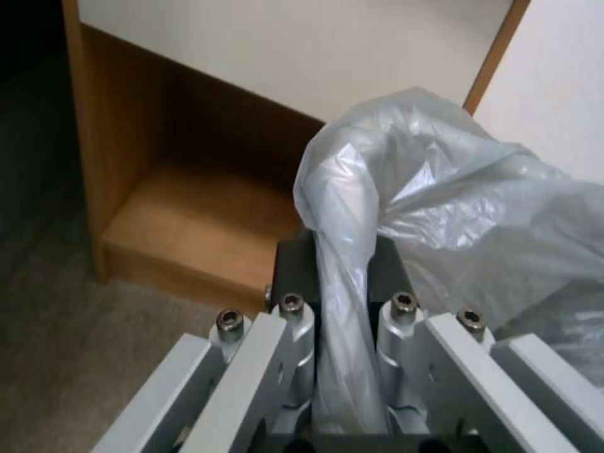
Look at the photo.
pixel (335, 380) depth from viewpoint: 0.097 m.
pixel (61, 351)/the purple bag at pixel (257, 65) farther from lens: Not visible.
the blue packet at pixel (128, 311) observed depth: No blue packet in view.
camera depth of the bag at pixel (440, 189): 0.133 m.
